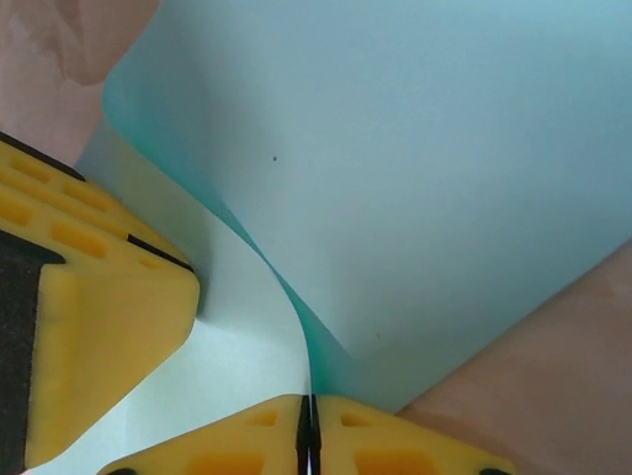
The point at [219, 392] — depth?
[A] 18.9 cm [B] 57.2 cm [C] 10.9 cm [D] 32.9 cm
C
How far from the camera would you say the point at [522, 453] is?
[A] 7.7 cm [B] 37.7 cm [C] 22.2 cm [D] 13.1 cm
A
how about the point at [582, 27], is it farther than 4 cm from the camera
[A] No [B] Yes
B
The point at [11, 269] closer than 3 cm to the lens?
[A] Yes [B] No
B
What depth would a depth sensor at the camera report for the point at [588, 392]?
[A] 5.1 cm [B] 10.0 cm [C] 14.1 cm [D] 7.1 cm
D
